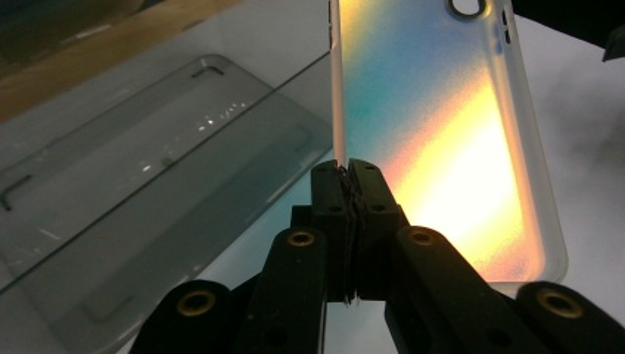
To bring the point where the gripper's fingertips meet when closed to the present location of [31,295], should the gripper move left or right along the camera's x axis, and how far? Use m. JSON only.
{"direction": "left", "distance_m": 0.102}

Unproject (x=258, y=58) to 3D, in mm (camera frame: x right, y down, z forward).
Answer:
(-52, -116, 310)

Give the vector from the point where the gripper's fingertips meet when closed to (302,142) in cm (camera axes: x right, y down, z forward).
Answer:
(-1.7, -3.5, 14.0)

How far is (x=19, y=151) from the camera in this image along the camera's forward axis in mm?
240

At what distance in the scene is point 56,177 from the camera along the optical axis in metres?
0.229

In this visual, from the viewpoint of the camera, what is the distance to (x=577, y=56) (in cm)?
33.0

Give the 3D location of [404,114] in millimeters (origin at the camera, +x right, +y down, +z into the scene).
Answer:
(34, -23, 119)

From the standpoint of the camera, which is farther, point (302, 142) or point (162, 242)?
point (302, 142)

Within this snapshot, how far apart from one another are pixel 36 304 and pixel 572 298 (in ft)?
0.492

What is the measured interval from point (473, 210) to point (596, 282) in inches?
6.73

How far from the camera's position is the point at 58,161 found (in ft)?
0.776

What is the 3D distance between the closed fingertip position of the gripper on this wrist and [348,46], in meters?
0.063

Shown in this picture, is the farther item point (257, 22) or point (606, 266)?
point (257, 22)

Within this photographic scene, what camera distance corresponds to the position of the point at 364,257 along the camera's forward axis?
73 mm

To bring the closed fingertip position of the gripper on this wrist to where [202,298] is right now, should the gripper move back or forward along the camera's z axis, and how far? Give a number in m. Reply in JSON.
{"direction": "back", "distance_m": 0.057}

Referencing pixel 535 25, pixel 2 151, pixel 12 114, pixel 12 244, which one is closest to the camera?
pixel 12 244

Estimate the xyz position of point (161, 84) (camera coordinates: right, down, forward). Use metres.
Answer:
(-0.135, -0.083, 0.285)

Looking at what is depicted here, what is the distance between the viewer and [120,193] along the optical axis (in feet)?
0.735

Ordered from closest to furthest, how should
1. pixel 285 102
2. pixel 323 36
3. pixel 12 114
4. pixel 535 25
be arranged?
pixel 285 102
pixel 12 114
pixel 323 36
pixel 535 25

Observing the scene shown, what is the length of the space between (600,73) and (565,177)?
0.510ft

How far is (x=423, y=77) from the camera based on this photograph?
12.5 centimetres

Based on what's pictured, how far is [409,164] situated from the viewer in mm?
112

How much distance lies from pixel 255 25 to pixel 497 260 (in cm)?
32.6

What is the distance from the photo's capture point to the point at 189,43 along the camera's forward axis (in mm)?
319

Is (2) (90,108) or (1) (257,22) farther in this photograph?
(1) (257,22)

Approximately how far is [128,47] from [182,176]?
258 mm

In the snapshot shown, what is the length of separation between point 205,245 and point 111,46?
24.1cm
